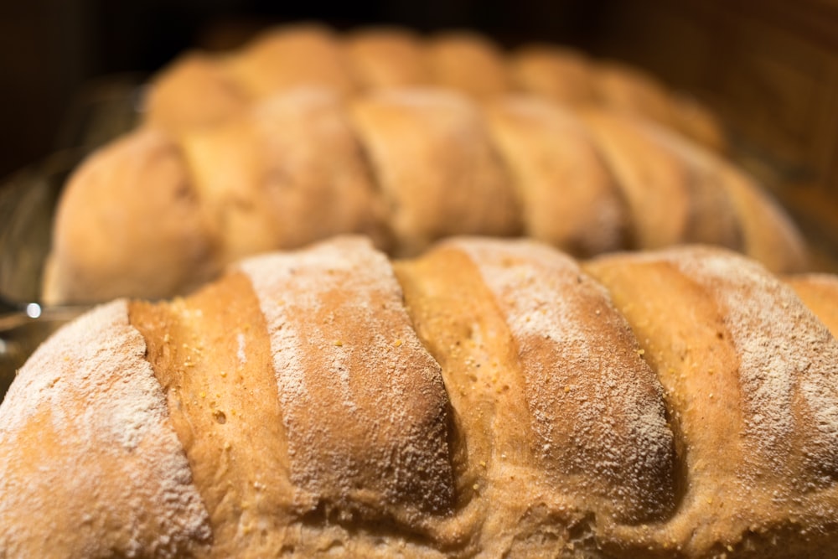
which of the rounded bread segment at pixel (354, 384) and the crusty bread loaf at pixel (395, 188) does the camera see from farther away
the crusty bread loaf
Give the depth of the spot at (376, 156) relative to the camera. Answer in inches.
Estimated at 17.8 inches.
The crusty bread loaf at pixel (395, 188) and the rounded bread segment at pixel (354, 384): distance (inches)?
The distance is about 5.8 inches.
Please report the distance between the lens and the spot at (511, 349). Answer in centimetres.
Close to 33.4 centimetres.
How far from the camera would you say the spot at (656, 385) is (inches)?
The camera is 12.9 inches from the spot at (656, 385).
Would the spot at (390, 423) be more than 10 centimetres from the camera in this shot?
yes
